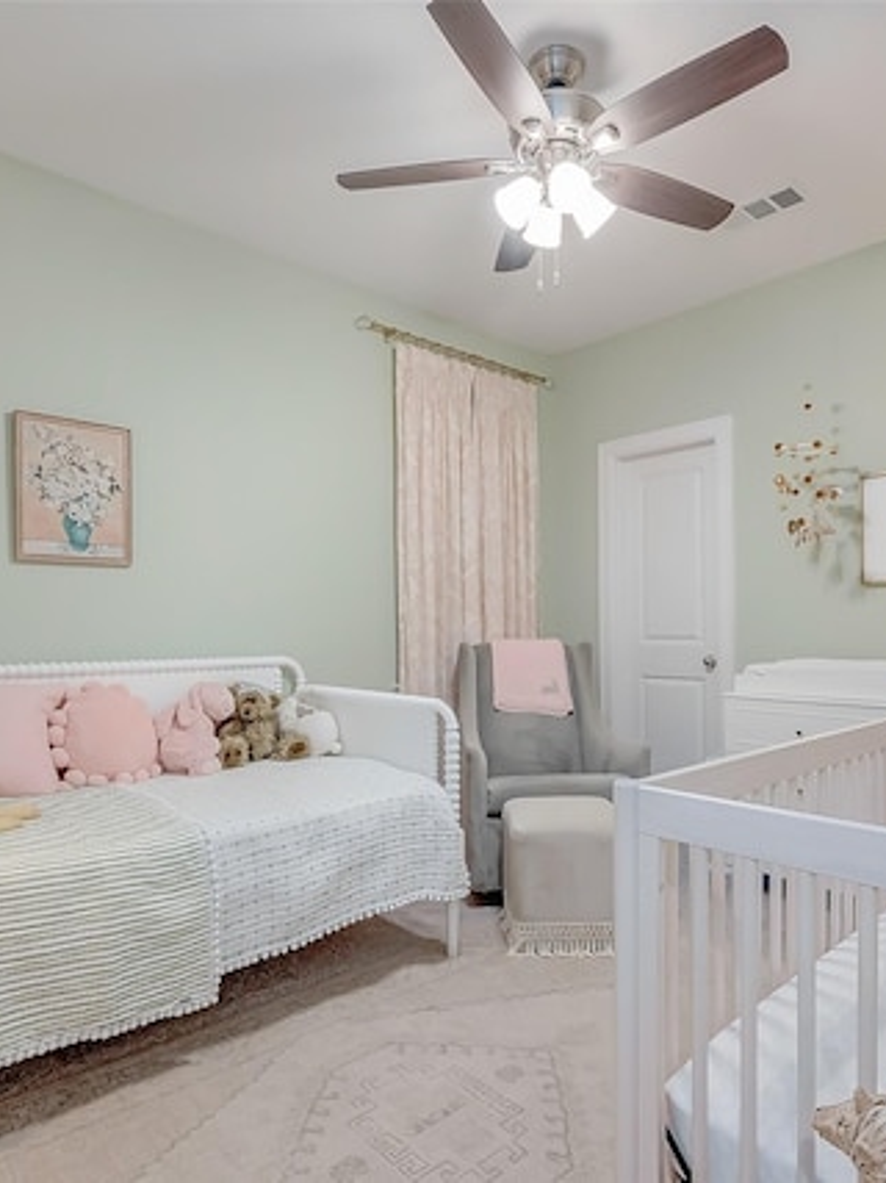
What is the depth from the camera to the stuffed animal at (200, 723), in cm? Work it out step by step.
Edges: (198, 683), (197, 776)
Real span across the view ≈ 30.4 cm
Span in the image = √((198 - 197)² + (776 - 683)²) = 93 px
Focal length ≈ 750 px
Distance = focal length × real span / span in the image = 750 × 30.4 / 93 = 245.2 cm
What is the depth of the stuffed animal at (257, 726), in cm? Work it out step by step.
Edges: (217, 737), (306, 737)
Real span across the view ≈ 30.5 cm
Span in the image = 306 - 217 = 89 px
Distance = focal length × real span / span in the image = 750 × 30.5 / 89 = 257.0 cm
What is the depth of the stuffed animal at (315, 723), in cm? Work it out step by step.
Edges: (280, 717), (342, 744)
Real span across the view ≈ 24.0 cm
Span in the image = √((342 - 280)² + (744 - 717)²) = 68 px
Distance = focal length × real span / span in the image = 750 × 24.0 / 68 = 264.7 cm
